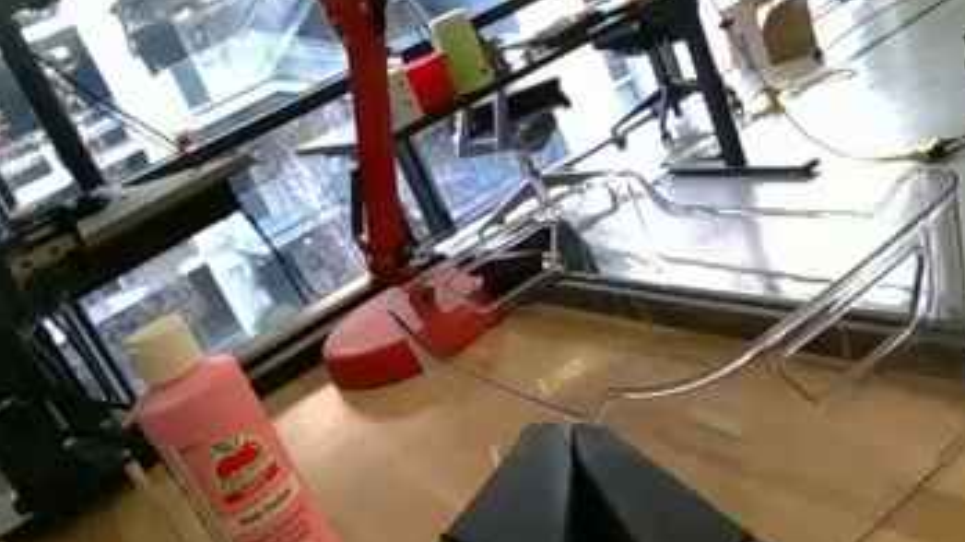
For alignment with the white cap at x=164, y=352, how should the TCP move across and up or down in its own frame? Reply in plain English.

In the gripper frame, pointing the fingers straight at the white cap at x=164, y=352 calls for a shift of 15.2cm left and 9.9cm down.

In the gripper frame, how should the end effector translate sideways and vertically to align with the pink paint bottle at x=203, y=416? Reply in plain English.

In the gripper's frame, pointing the fingers straight at the pink paint bottle at x=203, y=416 calls for a shift of 13.4cm left and 12.3cm down.

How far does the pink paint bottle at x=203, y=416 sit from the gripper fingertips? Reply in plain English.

The separation between the fingertips and the pink paint bottle measures 30.5cm.

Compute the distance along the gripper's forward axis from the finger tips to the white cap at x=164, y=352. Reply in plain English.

Counting only the direction the gripper points, the white cap at x=164, y=352 is ahead of the jaw tips by 25.7cm.

